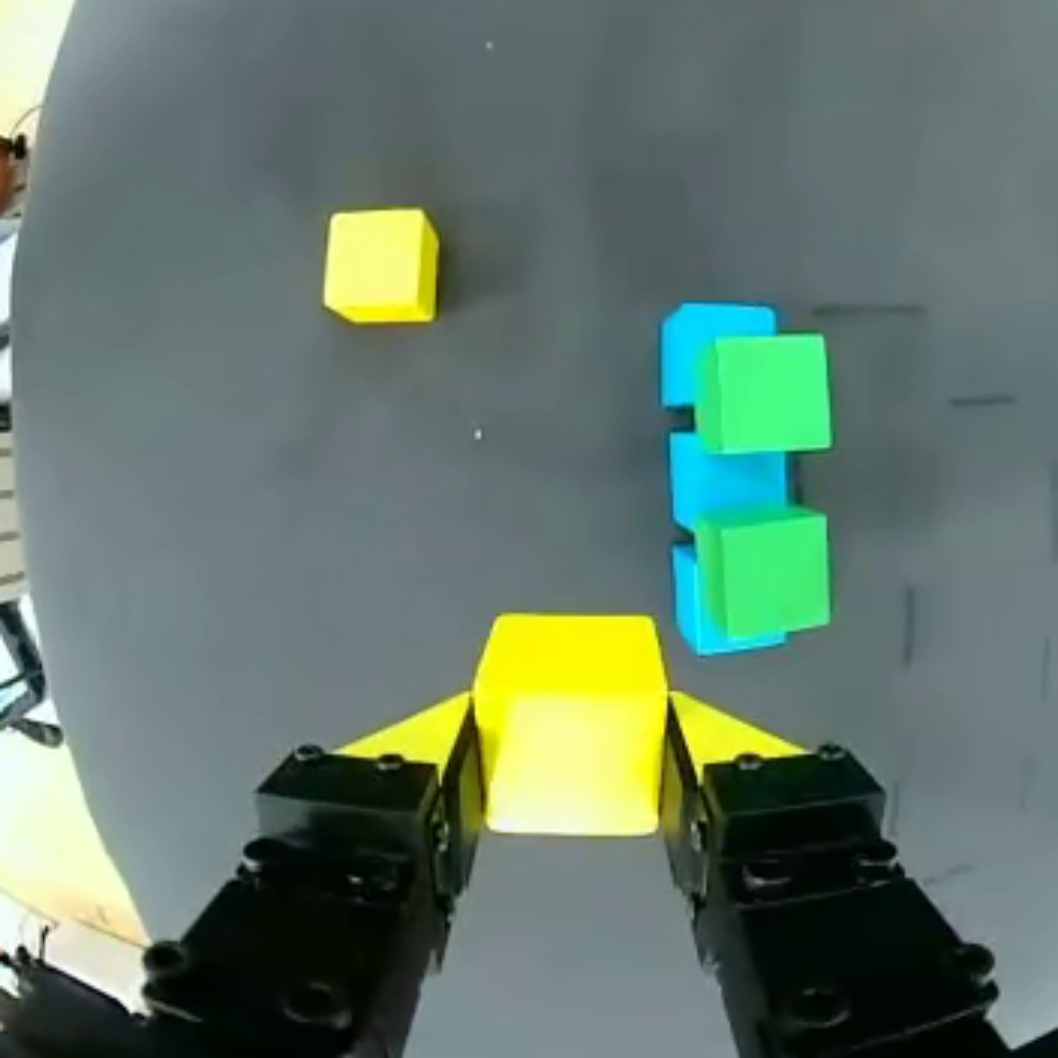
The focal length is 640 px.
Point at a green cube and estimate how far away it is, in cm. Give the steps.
Location: (764, 386)
Opposite edges: (759, 338), (765, 450)
Size in the image = sqrt((765 - 759)**2 + (450 - 338)**2) = 112 px
True size ~ 2.8 cm
Depth = focal length * true size / size in the image = 640 * 2.8 / 112 = 16.0 cm
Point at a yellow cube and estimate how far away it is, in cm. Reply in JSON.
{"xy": [383, 253], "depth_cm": 17.7}
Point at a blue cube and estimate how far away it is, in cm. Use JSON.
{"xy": [689, 326], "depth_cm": 18.2}
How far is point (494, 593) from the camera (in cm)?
21.5
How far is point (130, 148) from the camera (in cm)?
19.7
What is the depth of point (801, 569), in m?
0.16
